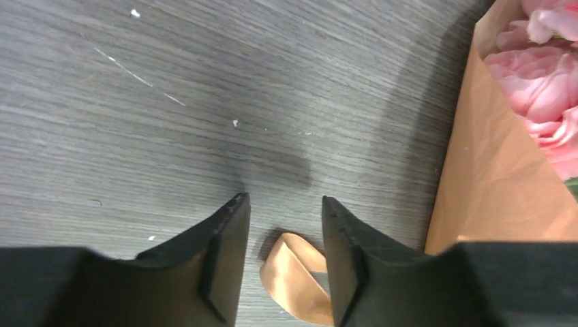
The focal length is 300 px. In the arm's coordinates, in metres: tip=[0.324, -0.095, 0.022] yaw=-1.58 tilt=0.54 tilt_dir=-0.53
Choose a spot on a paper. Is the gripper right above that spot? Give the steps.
Paper: pixel (504, 200)
Where the gripper would land: (278, 192)
Gap right in the image: about 0.092 m
Gap up in the image: about 0.010 m (as if seen from straight overhead; perspective puts the point's pixel below the landing spot)
Image right, in the arm's axes = (cos(yaw), sin(yaw)) = (cos(-1.58), sin(-1.58)) = (-0.009, -1.000)
Image up, in the arm's axes = (-sin(yaw), cos(yaw)) = (1.000, -0.009)
Move = gap right * image right + gap up * image up = 0.092 * (-0.009, -1.000) + 0.010 * (1.000, -0.009) = (0.009, -0.092) m
New position = tip + move = (0.324, -0.095) + (0.009, -0.092) = (0.333, -0.187) m
Length of the move = sqrt(0.009^2 + (-0.092)^2) = 0.092 m
Lined up (within 0.02 m)? 0.092 >= 0.02, so no
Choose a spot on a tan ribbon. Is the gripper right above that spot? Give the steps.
Tan ribbon: pixel (296, 291)
Where the gripper would land: (278, 192)
Gap right in the image: about 0.007 m
Gap up in the image: about -0.057 m
Image right, in the arm's axes = (cos(yaw), sin(yaw)) = (cos(-1.58), sin(-1.58)) = (-0.009, -1.000)
Image up, in the arm's axes = (-sin(yaw), cos(yaw)) = (1.000, -0.009)
Move = gap right * image right + gap up * image up = 0.007 * (-0.009, -1.000) + (-0.057) * (1.000, -0.009) = (-0.057, -0.006) m
New position = tip + move = (0.324, -0.095) + (-0.057, -0.006) = (0.267, -0.101) m
Length of the move = sqrt((-0.057)^2 + (-0.006)^2) = 0.057 m
Lined up (within 0.02 m)? 0.057 >= 0.02, so no
